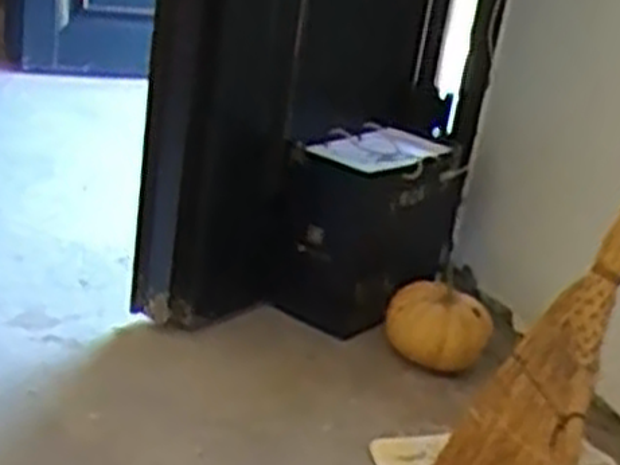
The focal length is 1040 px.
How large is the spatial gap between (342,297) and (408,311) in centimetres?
19.2

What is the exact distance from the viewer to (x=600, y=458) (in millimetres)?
1447

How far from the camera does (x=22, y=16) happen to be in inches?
89.38

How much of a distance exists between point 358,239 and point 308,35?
1.153 ft

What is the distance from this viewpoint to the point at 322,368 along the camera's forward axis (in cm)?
160.7

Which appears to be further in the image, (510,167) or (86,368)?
(510,167)

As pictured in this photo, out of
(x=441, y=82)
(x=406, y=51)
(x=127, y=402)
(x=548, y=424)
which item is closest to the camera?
(x=548, y=424)

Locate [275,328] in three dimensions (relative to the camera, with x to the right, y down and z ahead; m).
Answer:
(-0.058, 0.159, 1.717)

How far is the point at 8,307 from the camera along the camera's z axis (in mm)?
1778

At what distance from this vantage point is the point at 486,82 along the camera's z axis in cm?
185.6

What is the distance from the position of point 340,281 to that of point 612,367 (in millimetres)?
448

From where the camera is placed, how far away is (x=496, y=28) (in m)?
1.802

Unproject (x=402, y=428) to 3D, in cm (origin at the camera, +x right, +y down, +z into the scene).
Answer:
(13.4, 28.4, 151.8)

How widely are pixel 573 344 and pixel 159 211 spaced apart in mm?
616

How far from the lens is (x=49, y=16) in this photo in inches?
91.86

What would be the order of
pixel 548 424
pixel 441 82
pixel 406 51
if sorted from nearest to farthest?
1. pixel 548 424
2. pixel 406 51
3. pixel 441 82

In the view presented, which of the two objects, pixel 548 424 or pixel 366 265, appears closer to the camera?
pixel 548 424

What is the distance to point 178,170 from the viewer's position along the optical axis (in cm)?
150.1

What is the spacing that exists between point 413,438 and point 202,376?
0.323 meters

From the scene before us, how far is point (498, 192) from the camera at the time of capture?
193.6 cm

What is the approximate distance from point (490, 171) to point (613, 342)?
1.421 ft

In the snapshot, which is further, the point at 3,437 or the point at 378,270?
the point at 378,270

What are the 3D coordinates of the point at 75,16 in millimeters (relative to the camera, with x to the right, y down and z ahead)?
(-549, -507, 2431)
